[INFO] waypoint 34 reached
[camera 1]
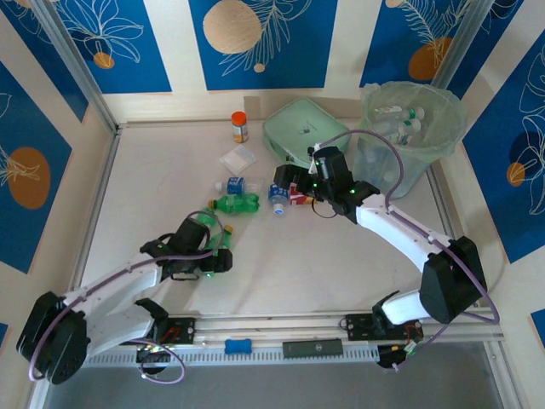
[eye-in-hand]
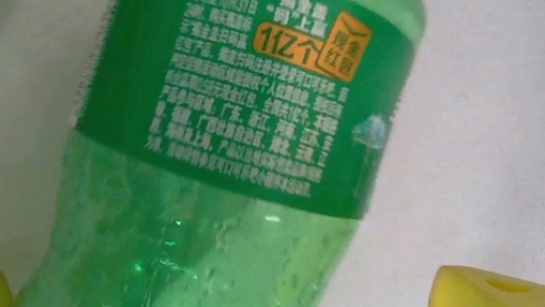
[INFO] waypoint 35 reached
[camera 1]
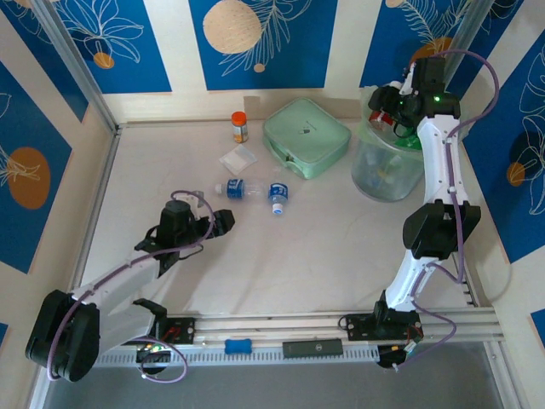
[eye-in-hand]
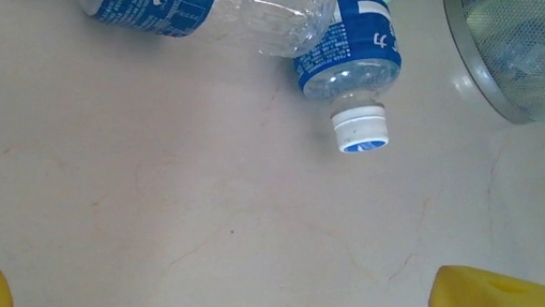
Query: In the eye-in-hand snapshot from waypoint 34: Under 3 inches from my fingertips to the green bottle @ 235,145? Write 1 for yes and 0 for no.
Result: 1
